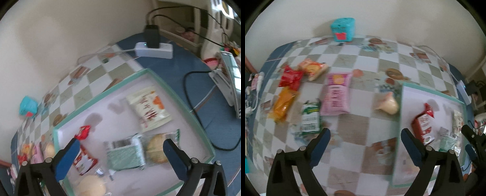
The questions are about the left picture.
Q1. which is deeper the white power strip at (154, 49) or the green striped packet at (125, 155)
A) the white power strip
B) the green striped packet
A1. A

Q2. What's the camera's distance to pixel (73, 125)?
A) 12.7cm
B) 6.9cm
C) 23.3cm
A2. C

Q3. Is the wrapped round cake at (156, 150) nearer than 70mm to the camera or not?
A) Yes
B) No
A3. B

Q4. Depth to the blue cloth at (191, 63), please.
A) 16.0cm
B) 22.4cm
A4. B

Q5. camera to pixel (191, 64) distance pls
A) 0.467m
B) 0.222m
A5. B

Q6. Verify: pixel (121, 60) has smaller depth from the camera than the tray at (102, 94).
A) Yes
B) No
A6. B

